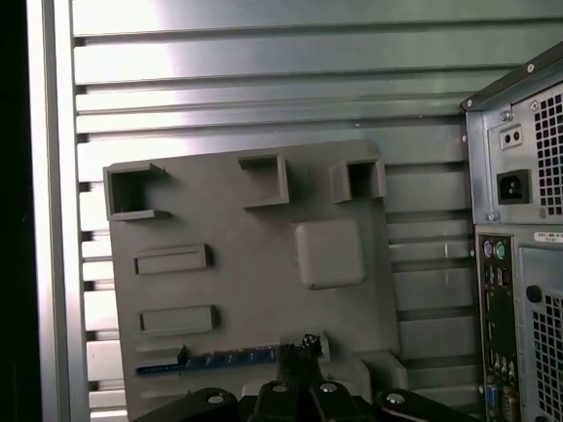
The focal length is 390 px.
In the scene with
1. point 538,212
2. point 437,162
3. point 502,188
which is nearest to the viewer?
point 538,212

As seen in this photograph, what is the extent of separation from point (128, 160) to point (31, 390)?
1061 mm

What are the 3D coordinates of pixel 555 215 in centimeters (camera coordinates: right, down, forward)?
(17.1, 0.3, 24.2)

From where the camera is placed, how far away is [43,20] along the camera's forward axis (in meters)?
0.308

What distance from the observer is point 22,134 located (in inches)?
41.47

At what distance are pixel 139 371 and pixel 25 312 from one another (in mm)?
992

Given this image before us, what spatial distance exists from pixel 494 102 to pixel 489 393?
220 mm

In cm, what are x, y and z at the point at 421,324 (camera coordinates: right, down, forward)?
(11.3, 9.2, 31.5)

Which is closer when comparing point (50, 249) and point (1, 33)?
point (50, 249)

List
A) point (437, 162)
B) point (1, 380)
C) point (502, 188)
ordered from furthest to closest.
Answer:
point (1, 380), point (437, 162), point (502, 188)

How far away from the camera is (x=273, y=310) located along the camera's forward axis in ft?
0.993

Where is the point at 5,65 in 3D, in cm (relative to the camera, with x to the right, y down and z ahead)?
(-77.9, -41.0, 105.7)

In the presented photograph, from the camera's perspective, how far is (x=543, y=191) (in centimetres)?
25.5

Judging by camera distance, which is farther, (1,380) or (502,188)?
(1,380)

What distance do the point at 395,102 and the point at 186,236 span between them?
0.201 m

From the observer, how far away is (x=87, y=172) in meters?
0.306

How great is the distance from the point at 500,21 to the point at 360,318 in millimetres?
275

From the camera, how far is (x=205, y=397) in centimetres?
10.7

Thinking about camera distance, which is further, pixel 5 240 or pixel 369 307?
pixel 5 240

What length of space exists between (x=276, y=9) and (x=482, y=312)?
29.4cm

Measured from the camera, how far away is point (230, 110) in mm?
312

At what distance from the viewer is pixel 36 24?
12.04 inches

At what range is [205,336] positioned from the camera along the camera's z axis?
0.984ft
